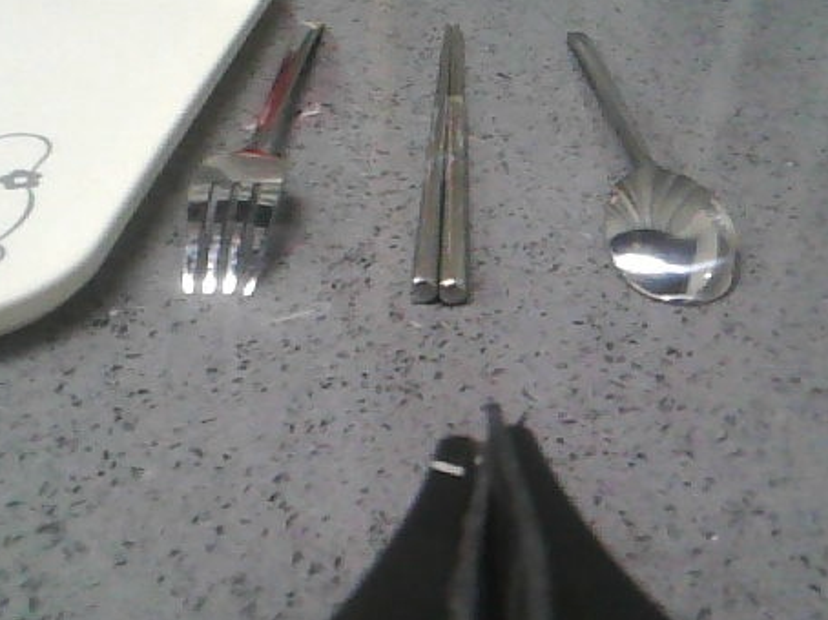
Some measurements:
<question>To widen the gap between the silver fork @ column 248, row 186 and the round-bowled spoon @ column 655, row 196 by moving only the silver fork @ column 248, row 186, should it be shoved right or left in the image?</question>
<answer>Left.</answer>
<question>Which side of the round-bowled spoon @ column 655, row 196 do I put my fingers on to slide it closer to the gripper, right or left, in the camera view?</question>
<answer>Right.</answer>
